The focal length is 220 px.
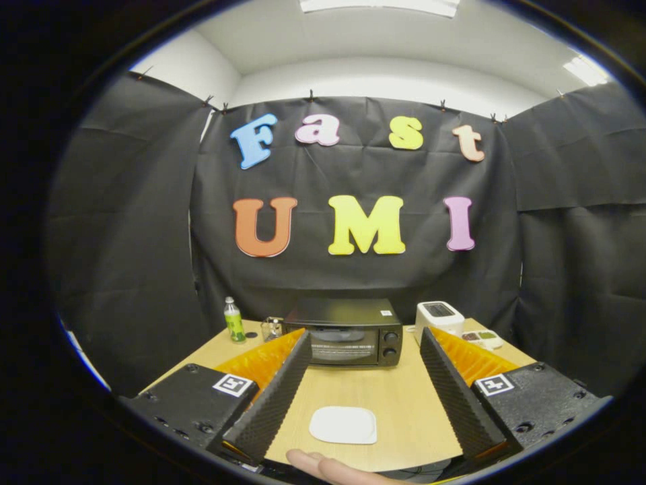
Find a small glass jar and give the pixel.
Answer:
[272,328]

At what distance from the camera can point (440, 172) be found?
0.983 meters

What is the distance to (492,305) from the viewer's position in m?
0.888

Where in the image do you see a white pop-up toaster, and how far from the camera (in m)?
(439, 316), 0.579 m

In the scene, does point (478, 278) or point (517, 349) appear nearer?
point (517, 349)

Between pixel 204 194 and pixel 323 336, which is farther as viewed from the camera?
pixel 204 194

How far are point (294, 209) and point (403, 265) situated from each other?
0.589 metres

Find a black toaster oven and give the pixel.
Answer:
(345, 333)

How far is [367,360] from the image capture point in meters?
0.557

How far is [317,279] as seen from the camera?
971 millimetres

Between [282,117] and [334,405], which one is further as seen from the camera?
[282,117]

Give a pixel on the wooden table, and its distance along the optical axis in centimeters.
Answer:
[395,397], 40.0 centimeters

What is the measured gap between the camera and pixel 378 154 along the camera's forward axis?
103.5cm

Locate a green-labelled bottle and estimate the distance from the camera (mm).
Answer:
(233, 320), 715 mm

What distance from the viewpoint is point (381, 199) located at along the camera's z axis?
102.5cm

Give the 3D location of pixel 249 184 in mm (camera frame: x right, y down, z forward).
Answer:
(-394, -343, 1071)

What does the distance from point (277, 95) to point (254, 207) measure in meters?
0.905

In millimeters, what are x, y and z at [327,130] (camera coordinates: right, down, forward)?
(-8, -702, 1068)

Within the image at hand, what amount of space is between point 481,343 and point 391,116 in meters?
1.365

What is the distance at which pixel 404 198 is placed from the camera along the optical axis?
1016mm

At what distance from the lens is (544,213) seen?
2.279 feet

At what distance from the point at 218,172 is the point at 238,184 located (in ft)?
0.576
